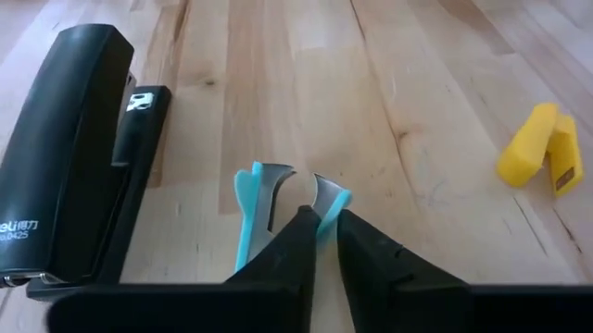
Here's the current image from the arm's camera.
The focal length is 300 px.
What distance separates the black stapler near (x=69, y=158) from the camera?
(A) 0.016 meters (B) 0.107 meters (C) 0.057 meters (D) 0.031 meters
B
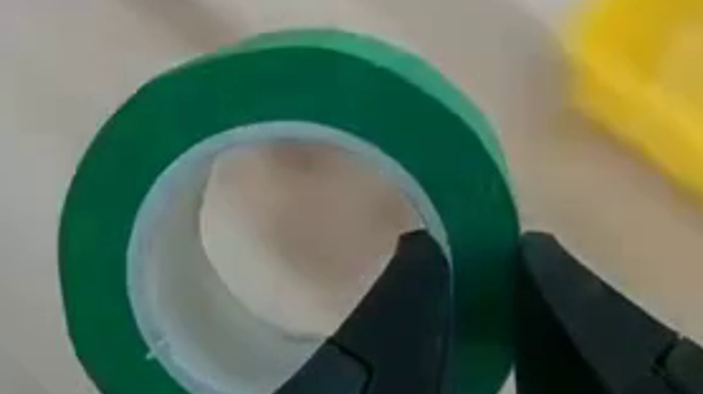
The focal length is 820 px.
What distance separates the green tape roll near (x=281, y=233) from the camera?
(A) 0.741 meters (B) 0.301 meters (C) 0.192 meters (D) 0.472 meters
B
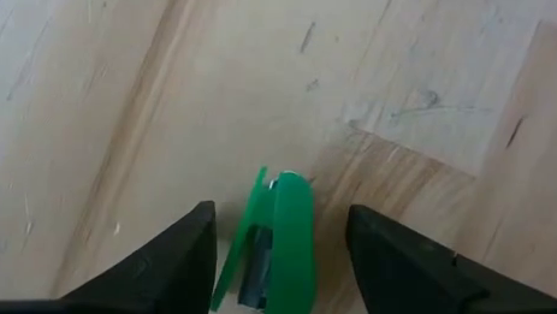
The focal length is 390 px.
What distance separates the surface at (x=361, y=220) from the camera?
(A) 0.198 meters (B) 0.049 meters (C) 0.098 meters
C
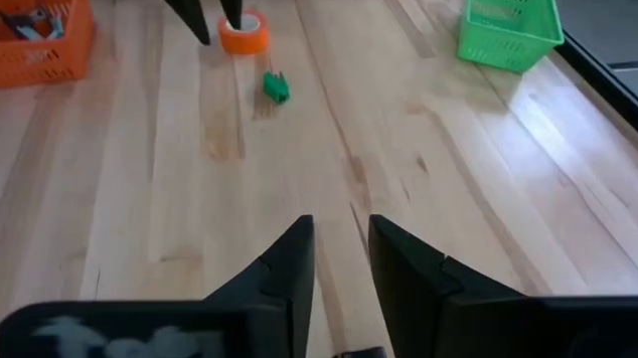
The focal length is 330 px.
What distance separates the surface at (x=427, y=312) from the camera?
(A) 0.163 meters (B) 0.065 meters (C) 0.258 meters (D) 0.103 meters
B
